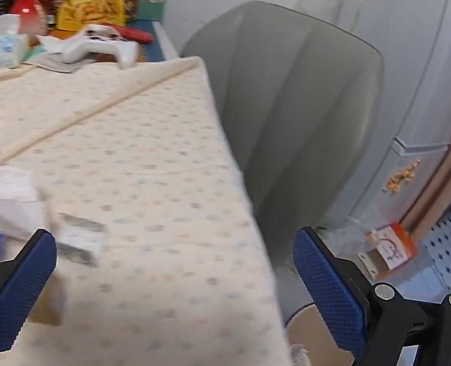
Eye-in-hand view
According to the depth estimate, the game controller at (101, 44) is 48.9cm from the camera.
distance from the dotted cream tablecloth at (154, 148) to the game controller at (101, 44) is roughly 29.5cm
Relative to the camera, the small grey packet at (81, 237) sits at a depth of 22.8cm.
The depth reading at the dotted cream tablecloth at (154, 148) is 35.9cm.
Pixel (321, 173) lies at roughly 51.6cm from the camera.
